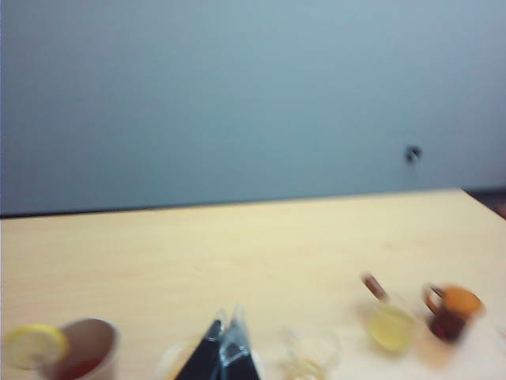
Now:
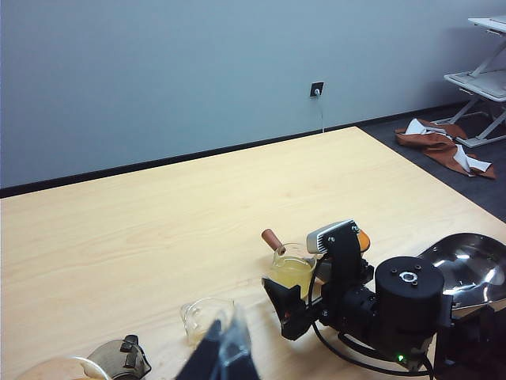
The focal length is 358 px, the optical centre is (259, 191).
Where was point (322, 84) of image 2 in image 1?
[418, 148]
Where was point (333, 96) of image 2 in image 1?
[431, 163]
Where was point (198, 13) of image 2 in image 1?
[306, 75]
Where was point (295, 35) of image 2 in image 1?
[396, 99]
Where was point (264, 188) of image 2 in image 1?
[365, 236]
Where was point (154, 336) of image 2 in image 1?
[258, 353]
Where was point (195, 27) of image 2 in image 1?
[302, 86]
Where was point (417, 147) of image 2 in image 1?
out of view
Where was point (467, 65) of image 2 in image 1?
out of view
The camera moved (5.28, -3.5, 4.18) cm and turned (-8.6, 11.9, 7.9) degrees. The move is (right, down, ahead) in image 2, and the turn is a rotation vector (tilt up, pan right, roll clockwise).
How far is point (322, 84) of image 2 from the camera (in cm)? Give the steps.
In image 1: (418, 148)
Lens distortion: small
Corrected for the turn = (418, 148) rotated by (8.6, -11.9, -7.9) degrees = (329, 81)
Disparity in x = 329 − 322 = 7 px, too small to triangulate
Estimated depth ≈ 234.1 cm
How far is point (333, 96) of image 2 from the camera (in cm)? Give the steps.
In image 1: (431, 163)
Lens distortion: small
Corrected for the turn = (431, 163) rotated by (8.6, -11.9, -7.9) degrees = (341, 94)
Disparity in x = 341 − 333 = 8 px, too small to triangulate
Estimated depth ≈ 245.5 cm
